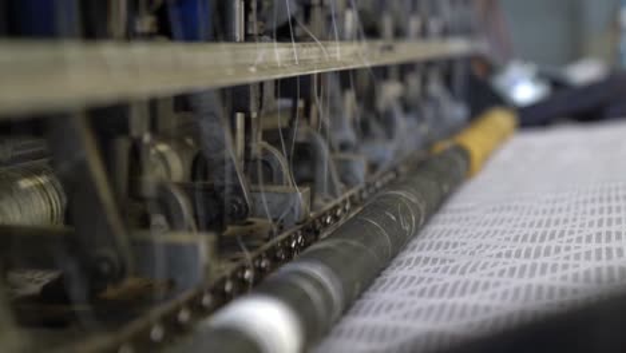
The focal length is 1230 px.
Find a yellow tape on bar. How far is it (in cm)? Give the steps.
Location: (484, 137)
Edges: (435, 150), (514, 112)
Apparent size = √((514 - 435)² + (150 - 112)²) = 88 px
Real size ≈ 14.0 cm
Distance from the camera = focal length × real size / apparent size = 1230 × 14.0 / 88 = 195.7 cm
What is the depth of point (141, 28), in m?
1.191
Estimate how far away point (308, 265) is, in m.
1.146
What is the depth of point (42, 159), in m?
1.257
